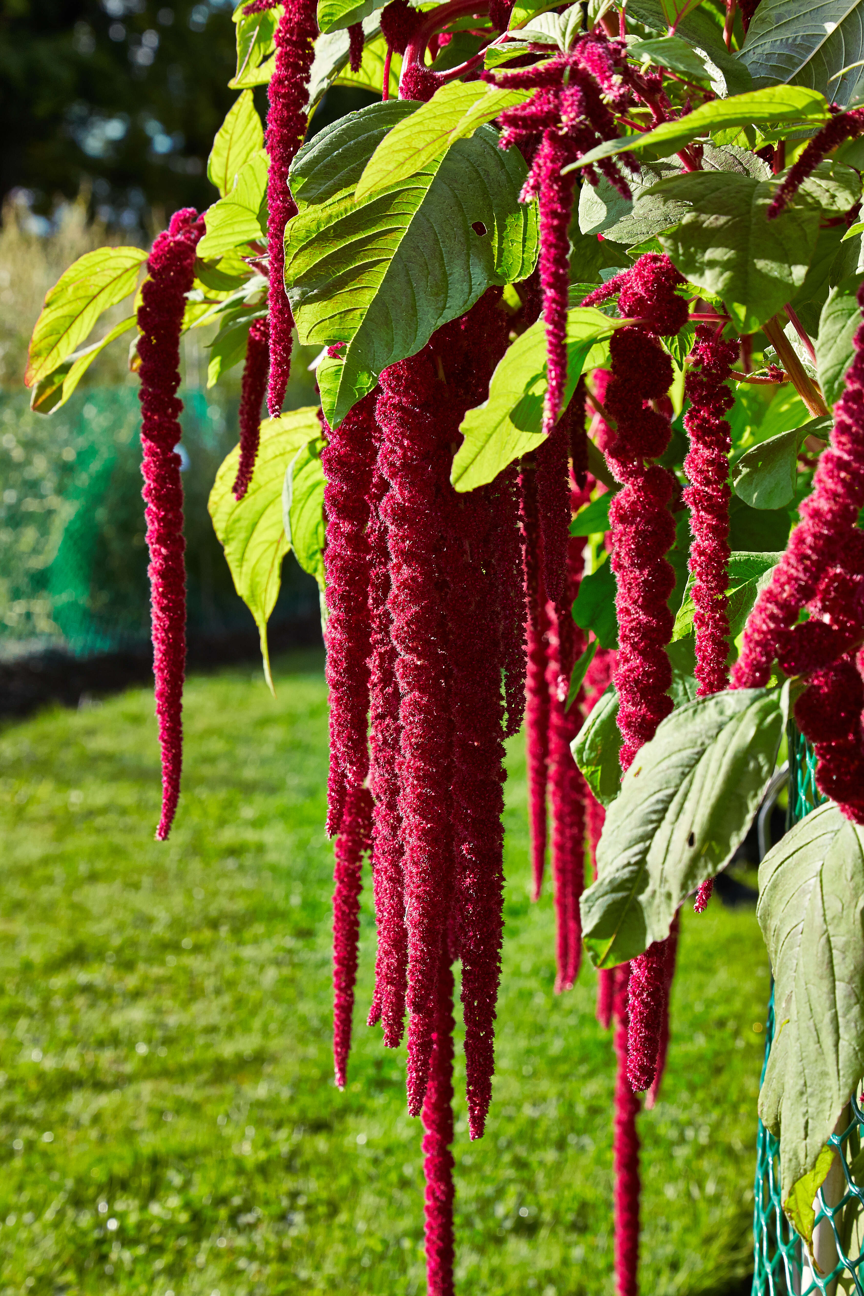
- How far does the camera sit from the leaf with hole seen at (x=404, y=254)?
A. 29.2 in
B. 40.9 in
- A
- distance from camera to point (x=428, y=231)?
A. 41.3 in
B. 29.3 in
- B
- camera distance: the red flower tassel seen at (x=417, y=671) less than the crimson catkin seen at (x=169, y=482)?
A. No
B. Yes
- B
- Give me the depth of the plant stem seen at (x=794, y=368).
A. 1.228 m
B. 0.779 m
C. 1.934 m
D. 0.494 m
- B
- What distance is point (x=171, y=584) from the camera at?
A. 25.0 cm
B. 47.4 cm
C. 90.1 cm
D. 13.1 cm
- C
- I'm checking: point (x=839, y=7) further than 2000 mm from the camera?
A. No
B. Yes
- A
